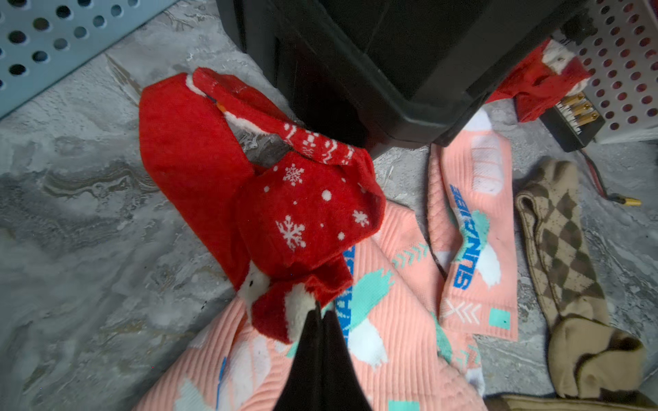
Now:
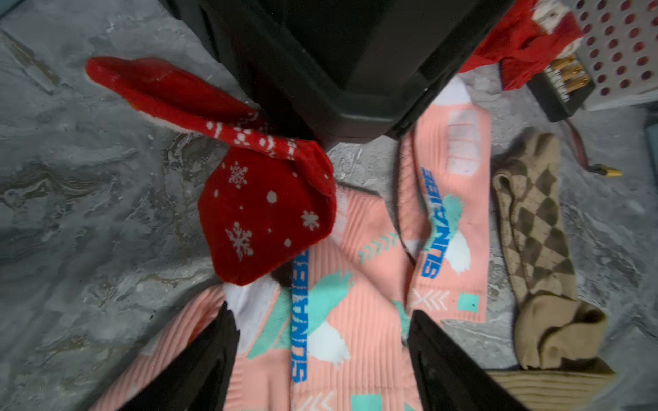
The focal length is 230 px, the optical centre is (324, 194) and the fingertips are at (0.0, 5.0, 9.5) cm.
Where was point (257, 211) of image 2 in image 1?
[310, 207]
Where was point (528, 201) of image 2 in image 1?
[551, 223]
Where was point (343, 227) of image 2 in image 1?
[380, 233]
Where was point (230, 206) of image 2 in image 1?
[284, 201]
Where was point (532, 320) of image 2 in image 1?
[565, 344]
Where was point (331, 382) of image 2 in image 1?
[368, 385]
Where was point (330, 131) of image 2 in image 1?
[392, 134]
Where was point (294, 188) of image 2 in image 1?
[345, 189]
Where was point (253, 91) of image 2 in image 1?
[305, 110]
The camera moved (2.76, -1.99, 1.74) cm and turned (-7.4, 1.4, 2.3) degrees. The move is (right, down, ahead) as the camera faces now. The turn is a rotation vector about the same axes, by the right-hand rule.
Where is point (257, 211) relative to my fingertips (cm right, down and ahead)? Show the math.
In image 1: (310, 207)
Lens distortion: small
With the camera's turn undone = (310, 207) rotated by (7.4, -1.4, -2.3) degrees = (304, 178)
Parallax in x = 304 - 257 = 47 px
Pixels from centre = 304 - 324 = -20 px
Depth = (focal length · move right - pixels from centre · move ahead) / parallax = (230 · 2.76 - (-20) · 1.74) / 47 = (634.8 - (-34.8)) / 47 = 669.6 / 47 = 14.2 cm
Right of the camera = (x - centre x) · depth / focal length = (257 - 324) · 14.2 / 230 = -4.1 cm
Down from the camera = (y - centre y) · depth / focal length = (211 - 194) · 14.2 / 230 = 1.0 cm
Offset = (right, down, depth) - fingertips = (-4.1, 1.0, 14.2) - (0.0, 5.0, 9.5) = (-4.1, -4.0, 4.7) cm
Between the fingers? no
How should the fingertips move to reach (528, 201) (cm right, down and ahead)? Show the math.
In image 1: (551, 223)
Lens distortion: small, but non-square pixels can throw off triangulation
Estimated depth ≈ 23.8 cm
Right of the camera ≈ 21.3 cm
Down from the camera ≈ 0.7 cm
Offset = (right, down, depth) - fingertips = (21.3, 0.7, 23.8) - (0.0, 5.0, 9.5) = (21.3, -4.3, 14.3) cm
Between the fingers? no
